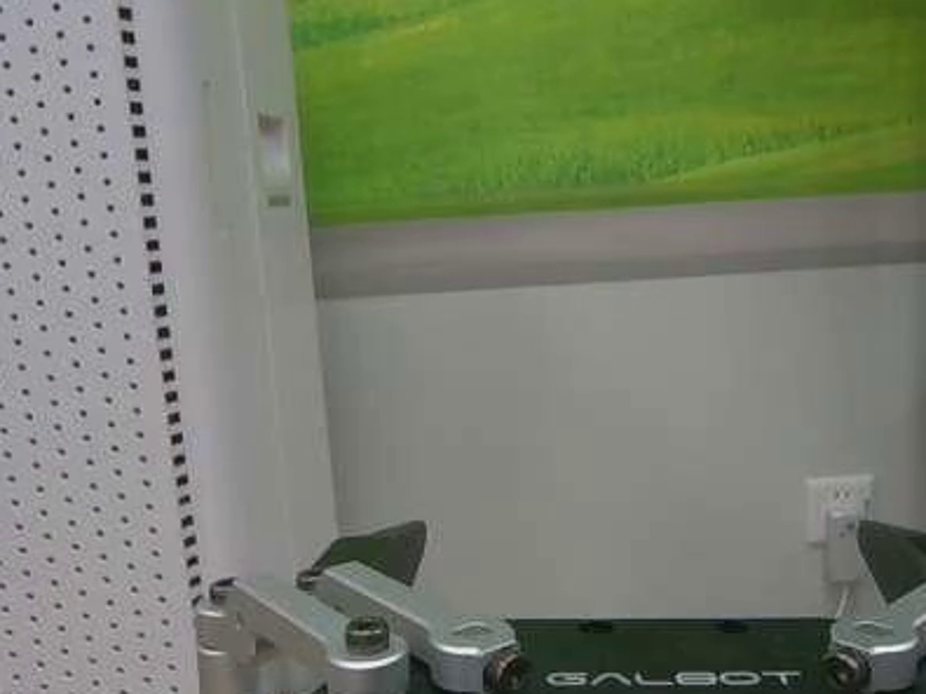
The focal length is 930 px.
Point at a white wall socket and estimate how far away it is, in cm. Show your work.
Position in the image: (852, 491)
Endpoints: (807, 508), (868, 508)
Size in pixels = 868 − 807 = 61 px
True size ≈ 7.5 cm
Distance from the camera = focal length × true size ÷ size in pixels = 930 × 7.5 ÷ 61 = 114.3 cm
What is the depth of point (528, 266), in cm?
108.5
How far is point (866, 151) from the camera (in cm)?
107.9
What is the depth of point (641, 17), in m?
1.044
